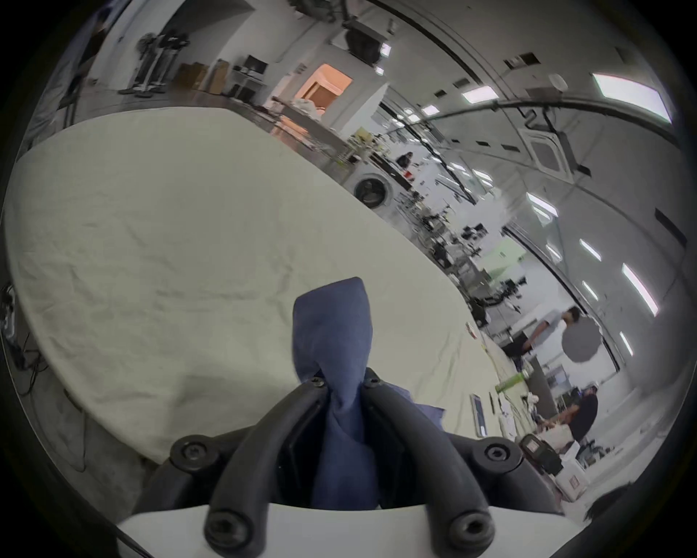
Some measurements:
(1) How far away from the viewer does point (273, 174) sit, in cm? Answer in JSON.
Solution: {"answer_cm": 58.4}
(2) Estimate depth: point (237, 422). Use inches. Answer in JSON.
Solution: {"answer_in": 6.5}
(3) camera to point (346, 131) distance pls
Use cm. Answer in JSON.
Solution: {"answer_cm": 571.2}
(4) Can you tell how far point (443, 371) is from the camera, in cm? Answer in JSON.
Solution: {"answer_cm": 52.3}
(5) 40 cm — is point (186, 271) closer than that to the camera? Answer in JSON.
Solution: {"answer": true}
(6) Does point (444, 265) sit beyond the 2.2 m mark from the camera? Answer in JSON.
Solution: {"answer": true}
